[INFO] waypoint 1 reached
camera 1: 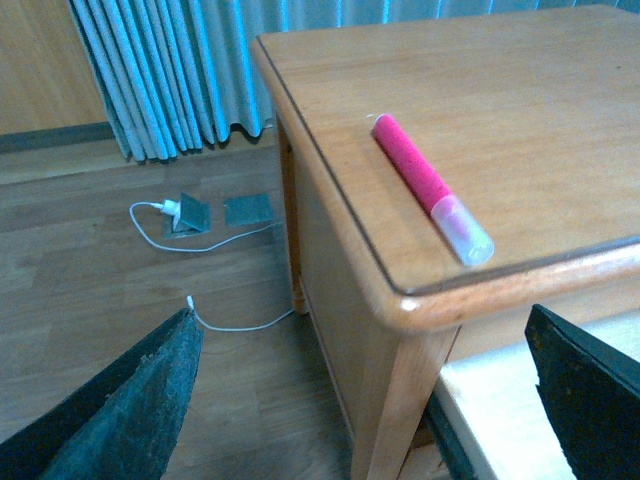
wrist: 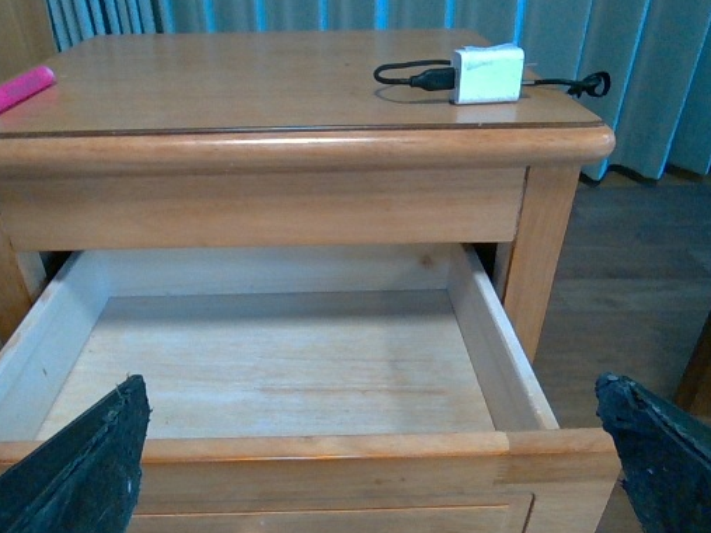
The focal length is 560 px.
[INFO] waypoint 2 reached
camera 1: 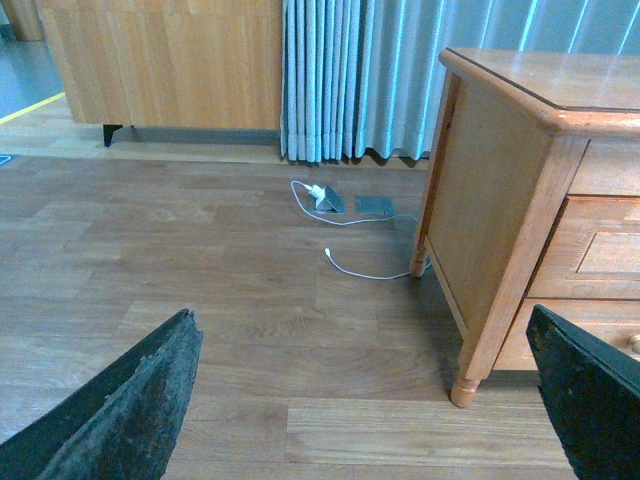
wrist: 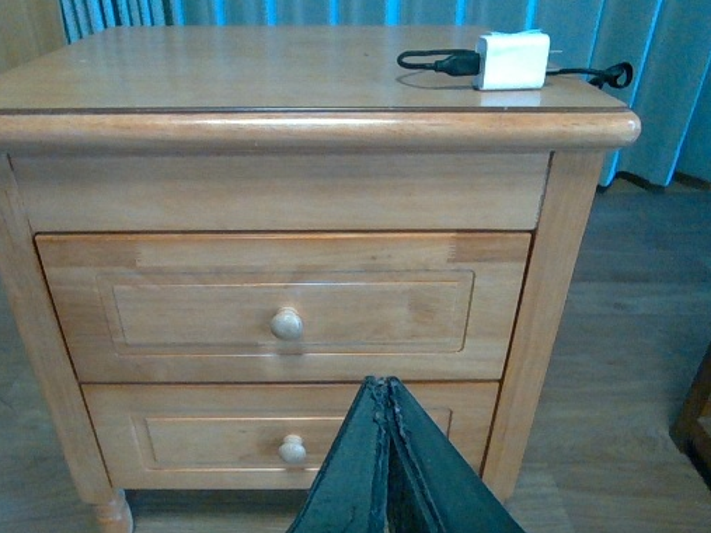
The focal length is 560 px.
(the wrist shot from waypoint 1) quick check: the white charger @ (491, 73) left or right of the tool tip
The side of the gripper that the white charger @ (491, 73) is on is the right.
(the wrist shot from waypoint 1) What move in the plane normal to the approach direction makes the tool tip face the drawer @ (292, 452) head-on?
Lining the jaws up with the drawer @ (292, 452) requires a translation of 22 millimetres to the left and 133 millimetres down.
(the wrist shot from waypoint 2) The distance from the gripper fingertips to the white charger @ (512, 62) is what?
The white charger @ (512, 62) sits 367 millimetres from the gripper's fingertips.
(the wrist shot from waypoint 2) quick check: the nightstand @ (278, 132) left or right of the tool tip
To grasp the nightstand @ (278, 132), the jaws have to slide left.
